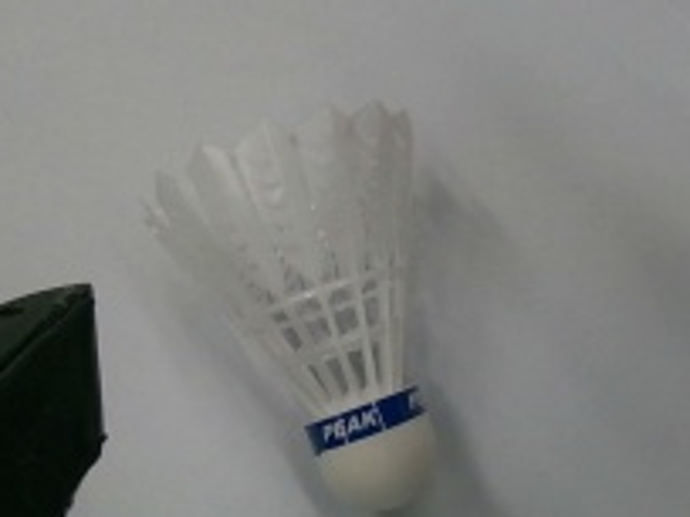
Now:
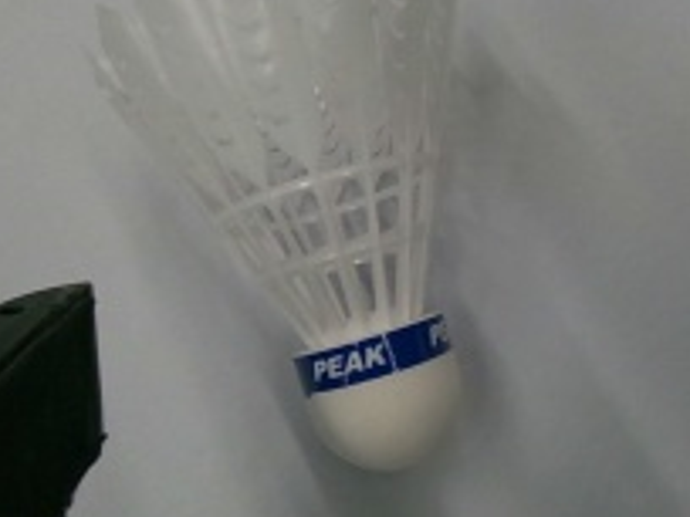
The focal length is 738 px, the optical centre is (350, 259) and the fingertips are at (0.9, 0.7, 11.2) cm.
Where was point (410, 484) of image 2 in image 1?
out of view
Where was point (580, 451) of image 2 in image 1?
[535, 492]
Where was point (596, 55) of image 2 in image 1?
[523, 182]
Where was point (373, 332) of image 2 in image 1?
[366, 400]
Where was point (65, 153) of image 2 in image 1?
[106, 275]
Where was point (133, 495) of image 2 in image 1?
out of view
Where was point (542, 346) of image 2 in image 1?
[498, 409]
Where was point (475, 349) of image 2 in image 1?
[446, 415]
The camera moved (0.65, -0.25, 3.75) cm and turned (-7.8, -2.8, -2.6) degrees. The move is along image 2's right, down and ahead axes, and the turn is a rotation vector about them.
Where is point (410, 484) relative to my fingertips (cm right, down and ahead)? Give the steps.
Match in image 1: out of view, so can't triangulate
Depth by eye ≈ 12.6 cm
Right of the camera = (x − centre x) × depth / focal length = (410 − 350) × 12.6 / 738 = 1.0 cm
Down from the camera = (y − centre y) × depth / focal length = (484 − 259) × 12.6 / 738 = 3.8 cm
Offset = (right, down, depth) − fingertips = (1.0, 3.8, 12.6) − (0.9, 0.7, 11.2) = (0.1, 3.1, 1.4) cm
Between the fingers? no
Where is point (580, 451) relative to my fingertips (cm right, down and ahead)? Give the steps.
Match in image 1: (535, 492)
Lens distortion: small
Without the rotation = (535, 492) rotated by (7.8, 2.8, 2.6) degrees = (559, 396)
Disparity in y = 396 − 451 = -55 px
Pixels from centre = 396 − 259 = 137 px
Depth = (focal length × move down − pixels from centre × move ahead) / disparity = (738 × (-0.25) − 137 × 3.75) / (-55) = (-184.5 − 513.75) / (-55) = -698.25 / (-55) = 12.7 cm
Right of the camera = (x − centre x) × depth / focal length = (580 − 350) × 12.7 / 738 = 4.0 cm
Down from the camera = (y − centre y) × depth / focal length = (451 − 259) × 12.7 / 738 = 3.3 cm
Offset = (right, down, depth) − fingertips = (4.0, 3.3, 12.7) − (0.9, 0.7, 11.2) = (3.1, 2.6, 1.5) cm
Between the fingers? no
